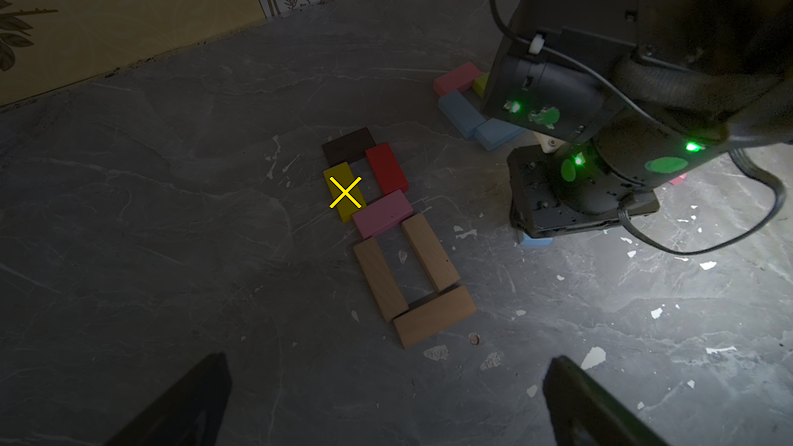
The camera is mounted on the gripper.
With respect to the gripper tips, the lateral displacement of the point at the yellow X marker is 1.5 inches to the left.
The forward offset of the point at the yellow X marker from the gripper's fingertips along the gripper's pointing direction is 10.0 inches.
